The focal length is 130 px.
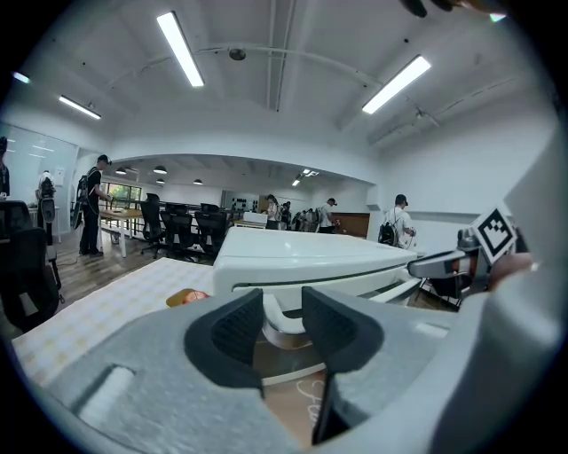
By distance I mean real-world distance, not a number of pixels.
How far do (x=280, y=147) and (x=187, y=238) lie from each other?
8.114 feet

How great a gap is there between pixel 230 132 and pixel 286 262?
326.7cm

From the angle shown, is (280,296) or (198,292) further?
(198,292)

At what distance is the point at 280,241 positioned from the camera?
0.242m

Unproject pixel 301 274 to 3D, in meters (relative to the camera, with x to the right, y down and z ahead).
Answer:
(0.020, 0.055, 0.141)

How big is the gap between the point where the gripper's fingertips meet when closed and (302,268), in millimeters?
33

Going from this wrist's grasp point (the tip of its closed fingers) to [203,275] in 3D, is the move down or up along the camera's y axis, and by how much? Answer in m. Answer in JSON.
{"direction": "down", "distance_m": 0.188}

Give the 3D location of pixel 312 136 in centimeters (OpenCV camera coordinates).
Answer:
(66.5, -196.7, 263.7)

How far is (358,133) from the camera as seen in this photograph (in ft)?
8.927

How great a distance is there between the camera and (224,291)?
112 mm

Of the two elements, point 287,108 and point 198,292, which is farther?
point 287,108

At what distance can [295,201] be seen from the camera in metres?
4.902

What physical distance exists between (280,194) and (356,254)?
472.2 centimetres

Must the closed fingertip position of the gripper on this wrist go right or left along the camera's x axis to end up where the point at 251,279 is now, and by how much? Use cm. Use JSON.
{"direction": "left", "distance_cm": 3.8}

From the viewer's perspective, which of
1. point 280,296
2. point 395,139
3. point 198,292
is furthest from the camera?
point 395,139

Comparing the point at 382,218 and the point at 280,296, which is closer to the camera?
the point at 280,296

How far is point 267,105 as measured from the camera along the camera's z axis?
7.603ft

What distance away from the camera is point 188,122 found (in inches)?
89.77

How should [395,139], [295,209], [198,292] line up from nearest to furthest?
[198,292], [395,139], [295,209]

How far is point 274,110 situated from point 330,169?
1.855 m

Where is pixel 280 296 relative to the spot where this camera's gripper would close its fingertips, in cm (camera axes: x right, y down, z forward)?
(-1.1, 2.3, 2.0)

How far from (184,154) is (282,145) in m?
2.231

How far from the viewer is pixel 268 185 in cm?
468.8

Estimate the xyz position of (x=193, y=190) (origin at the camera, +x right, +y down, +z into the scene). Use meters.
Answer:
(-3.346, -1.262, 4.361)

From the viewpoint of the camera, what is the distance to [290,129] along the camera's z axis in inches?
101.30

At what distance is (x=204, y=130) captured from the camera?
2.365 meters

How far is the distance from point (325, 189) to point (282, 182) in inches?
63.78
